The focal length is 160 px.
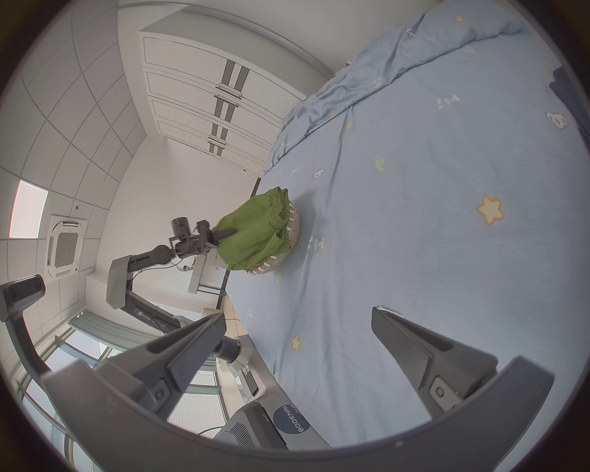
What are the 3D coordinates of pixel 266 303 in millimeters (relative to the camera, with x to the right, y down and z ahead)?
(-91, 221, 498)

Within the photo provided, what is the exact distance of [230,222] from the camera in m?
0.472

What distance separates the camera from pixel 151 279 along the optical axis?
7.859ft

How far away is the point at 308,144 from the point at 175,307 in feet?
11.962

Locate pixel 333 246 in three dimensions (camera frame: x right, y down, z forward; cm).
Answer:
(8.5, 2.1, 33.4)

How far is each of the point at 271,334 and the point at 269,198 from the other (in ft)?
1.330

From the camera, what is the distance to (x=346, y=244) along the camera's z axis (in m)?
0.306

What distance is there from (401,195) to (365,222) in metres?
0.081

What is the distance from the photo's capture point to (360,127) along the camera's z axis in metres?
0.379

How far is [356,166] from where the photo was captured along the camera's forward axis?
348mm

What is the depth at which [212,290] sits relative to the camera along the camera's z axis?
303.8 cm

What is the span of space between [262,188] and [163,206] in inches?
106.79

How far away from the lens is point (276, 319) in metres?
0.421

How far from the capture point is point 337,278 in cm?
29.6

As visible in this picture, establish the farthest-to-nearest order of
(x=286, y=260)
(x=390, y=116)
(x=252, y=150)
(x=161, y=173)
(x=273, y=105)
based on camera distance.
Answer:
(x=161, y=173) → (x=252, y=150) → (x=273, y=105) → (x=286, y=260) → (x=390, y=116)

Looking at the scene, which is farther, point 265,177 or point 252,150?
point 252,150

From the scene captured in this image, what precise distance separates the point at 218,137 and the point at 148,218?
220.9 centimetres

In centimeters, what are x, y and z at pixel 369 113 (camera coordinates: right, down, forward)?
(21.7, -35.4, 36.2)

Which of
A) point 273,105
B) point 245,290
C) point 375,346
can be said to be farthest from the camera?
point 273,105

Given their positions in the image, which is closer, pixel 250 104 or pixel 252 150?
pixel 250 104

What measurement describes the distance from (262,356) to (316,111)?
0.967 m

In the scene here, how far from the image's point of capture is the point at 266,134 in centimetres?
144.6

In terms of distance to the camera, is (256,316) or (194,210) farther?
(194,210)
